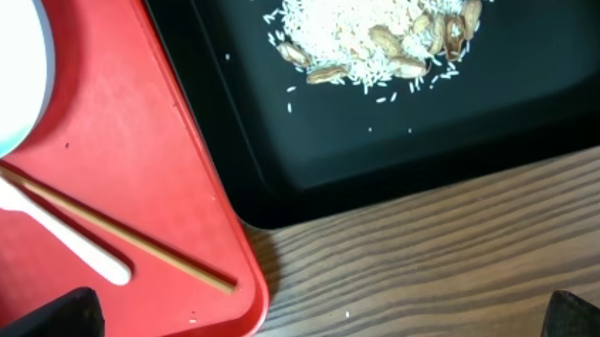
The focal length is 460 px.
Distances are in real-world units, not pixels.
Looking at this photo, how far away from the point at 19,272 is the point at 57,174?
0.111 metres

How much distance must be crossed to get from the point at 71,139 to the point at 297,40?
0.646 feet

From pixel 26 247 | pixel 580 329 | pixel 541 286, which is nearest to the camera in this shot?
pixel 580 329

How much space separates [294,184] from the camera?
1.086 feet

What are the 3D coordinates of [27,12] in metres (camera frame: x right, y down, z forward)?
(-0.198, -0.114, 0.336)

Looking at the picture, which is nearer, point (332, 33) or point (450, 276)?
point (332, 33)

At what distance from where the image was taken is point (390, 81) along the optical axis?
29.0 centimetres

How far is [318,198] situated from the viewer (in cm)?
32.3

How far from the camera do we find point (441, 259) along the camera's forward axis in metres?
0.325

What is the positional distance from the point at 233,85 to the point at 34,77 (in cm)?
15.8

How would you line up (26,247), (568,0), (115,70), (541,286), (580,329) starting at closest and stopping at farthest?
(580,329) → (568,0) → (541,286) → (115,70) → (26,247)

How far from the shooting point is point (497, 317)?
0.329 meters

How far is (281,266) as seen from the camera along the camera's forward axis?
35.7cm

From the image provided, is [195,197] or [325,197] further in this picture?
[195,197]

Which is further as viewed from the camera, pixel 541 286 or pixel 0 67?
pixel 0 67

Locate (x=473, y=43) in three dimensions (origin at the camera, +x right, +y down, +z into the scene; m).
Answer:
(0.106, -0.076, 0.271)

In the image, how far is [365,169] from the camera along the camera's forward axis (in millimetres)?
315

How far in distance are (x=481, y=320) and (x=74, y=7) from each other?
36.9 centimetres

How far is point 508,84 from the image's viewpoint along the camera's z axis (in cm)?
27.5

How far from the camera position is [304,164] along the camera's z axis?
0.325 metres

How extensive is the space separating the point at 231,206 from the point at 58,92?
0.546 ft

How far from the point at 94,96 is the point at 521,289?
33.8 cm

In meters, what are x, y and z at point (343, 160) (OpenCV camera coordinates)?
(0.031, -0.006, 0.316)
